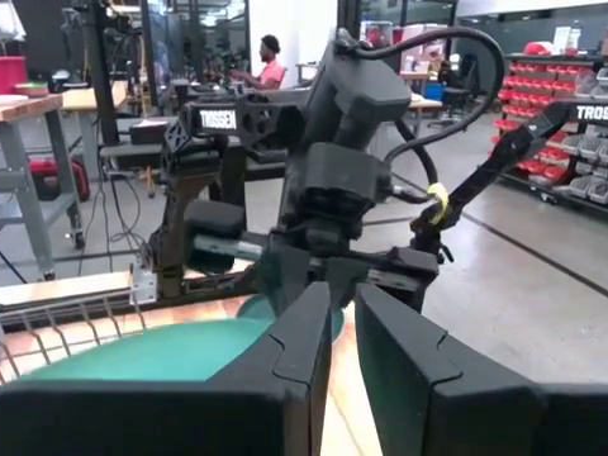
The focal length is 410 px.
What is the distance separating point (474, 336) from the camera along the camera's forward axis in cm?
215.5

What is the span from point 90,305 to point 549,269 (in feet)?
9.715

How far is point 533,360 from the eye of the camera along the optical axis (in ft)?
6.537

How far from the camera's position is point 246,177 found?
4.504ft

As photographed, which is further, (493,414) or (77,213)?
(77,213)

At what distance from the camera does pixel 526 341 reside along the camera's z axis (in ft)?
6.975

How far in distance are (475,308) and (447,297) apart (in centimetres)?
18.0

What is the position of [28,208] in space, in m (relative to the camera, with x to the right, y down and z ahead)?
(-1.392, -0.099, 2.073)

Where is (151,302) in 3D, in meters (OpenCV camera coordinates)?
(-0.307, 0.149, 0.827)

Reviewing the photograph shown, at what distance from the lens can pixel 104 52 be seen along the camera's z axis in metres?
1.140

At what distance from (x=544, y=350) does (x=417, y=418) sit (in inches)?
94.83

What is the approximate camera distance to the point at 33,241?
7.087ft

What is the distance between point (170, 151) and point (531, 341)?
2201mm

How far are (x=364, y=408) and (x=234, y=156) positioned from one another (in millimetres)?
916

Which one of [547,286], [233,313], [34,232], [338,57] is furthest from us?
[547,286]

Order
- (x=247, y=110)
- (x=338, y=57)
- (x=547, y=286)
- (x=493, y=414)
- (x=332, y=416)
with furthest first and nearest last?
(x=547, y=286)
(x=332, y=416)
(x=247, y=110)
(x=338, y=57)
(x=493, y=414)

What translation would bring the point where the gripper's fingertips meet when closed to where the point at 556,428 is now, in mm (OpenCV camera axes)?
(11, -2, -73)

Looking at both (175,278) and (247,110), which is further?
(175,278)

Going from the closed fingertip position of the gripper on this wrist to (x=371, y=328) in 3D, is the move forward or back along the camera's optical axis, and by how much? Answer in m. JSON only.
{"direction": "back", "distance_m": 0.020}

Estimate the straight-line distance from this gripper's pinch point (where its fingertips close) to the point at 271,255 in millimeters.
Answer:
165

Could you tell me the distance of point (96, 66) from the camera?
1140 mm

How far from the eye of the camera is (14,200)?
2.227 metres

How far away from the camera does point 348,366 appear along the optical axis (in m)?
0.688

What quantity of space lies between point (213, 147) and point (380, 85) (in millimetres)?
341

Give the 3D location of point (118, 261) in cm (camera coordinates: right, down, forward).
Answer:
(-115.8, 21.0, 256.5)

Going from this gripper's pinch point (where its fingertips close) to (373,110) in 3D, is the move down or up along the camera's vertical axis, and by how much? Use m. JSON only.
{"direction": "up", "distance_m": 0.100}
